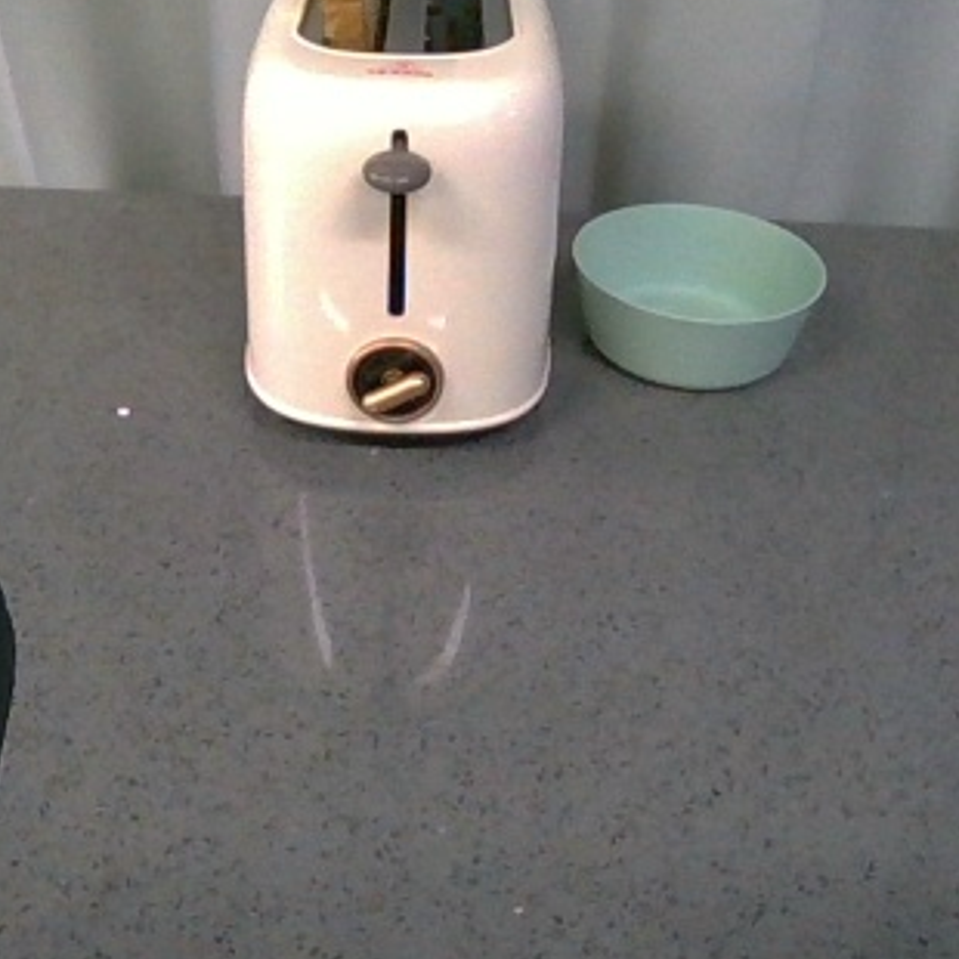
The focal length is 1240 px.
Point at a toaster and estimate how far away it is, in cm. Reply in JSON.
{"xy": [400, 177], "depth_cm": 43.5}
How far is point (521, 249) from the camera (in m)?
0.484
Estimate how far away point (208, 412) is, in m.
0.564
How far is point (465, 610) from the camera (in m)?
0.453
